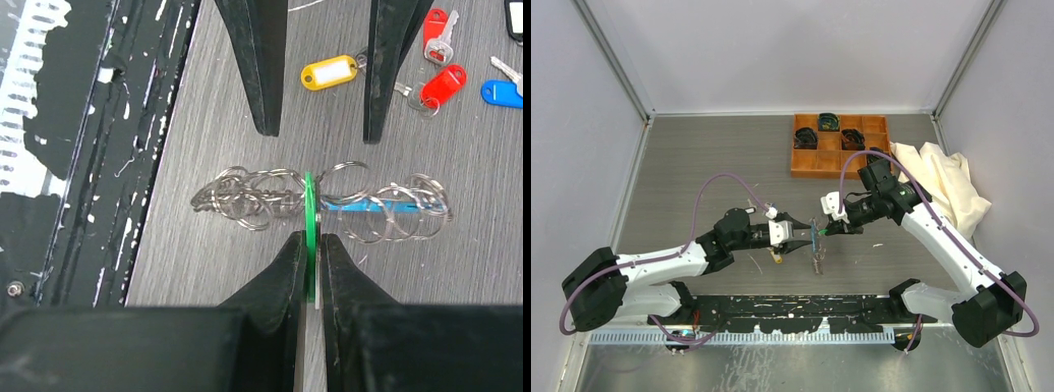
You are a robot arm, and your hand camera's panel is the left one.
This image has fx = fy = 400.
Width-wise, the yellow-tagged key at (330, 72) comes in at 2.3 centimetres.
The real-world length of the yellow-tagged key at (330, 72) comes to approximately 5.1 centimetres.
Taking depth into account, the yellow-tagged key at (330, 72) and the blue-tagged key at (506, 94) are 15.6 centimetres apart.
